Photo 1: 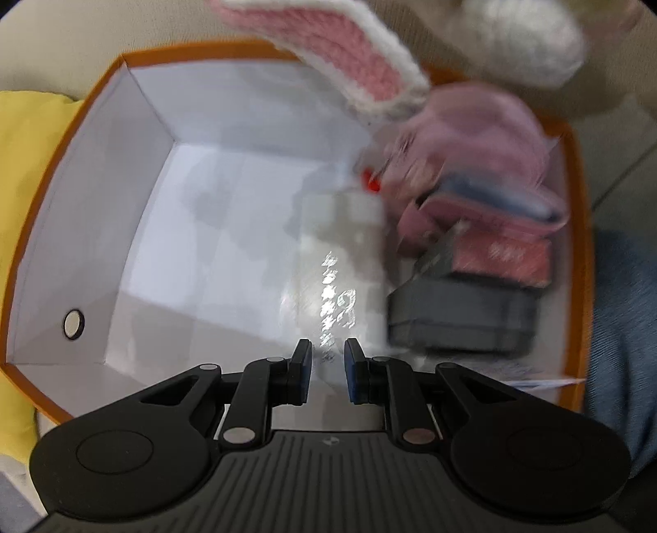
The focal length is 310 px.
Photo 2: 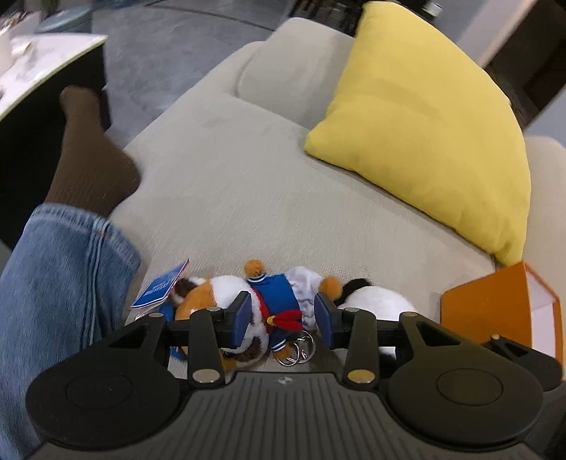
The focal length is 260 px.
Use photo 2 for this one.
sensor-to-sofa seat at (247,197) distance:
274mm
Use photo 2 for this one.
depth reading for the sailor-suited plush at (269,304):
176mm
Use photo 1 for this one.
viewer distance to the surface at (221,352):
180mm
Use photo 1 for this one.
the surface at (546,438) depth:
49mm
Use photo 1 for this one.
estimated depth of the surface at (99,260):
176mm
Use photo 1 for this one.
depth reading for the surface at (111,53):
117mm
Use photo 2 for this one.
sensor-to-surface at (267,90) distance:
388mm
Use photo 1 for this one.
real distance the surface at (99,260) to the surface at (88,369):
80mm
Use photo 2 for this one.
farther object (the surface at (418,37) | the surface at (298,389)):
the surface at (418,37)
